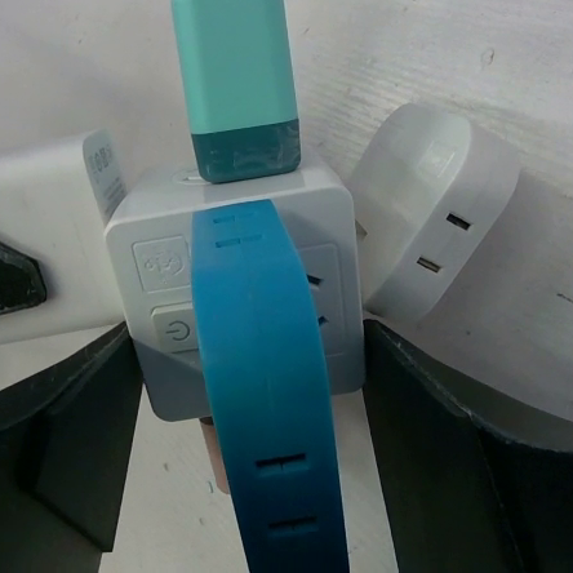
Relative to the gripper, the white adapter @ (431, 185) is on the right.
In the image, the white adapter is, relative to the teal plug, on the right.
The way the white adapter must go, vertically in the frame, to land at the teal plug is up.
